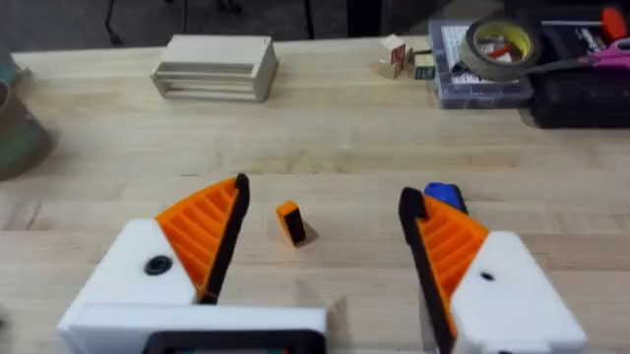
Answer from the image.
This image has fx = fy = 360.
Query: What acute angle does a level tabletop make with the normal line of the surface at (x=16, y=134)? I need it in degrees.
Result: 5
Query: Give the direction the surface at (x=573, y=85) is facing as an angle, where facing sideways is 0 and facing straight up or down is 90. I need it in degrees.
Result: 80
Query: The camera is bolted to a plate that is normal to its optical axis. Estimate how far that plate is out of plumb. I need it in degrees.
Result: 56
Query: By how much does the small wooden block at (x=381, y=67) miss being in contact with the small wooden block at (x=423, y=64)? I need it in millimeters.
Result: 22
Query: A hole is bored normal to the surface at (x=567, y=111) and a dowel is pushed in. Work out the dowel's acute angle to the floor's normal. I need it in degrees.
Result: 87
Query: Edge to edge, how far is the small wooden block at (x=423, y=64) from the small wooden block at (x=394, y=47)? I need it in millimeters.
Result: 16
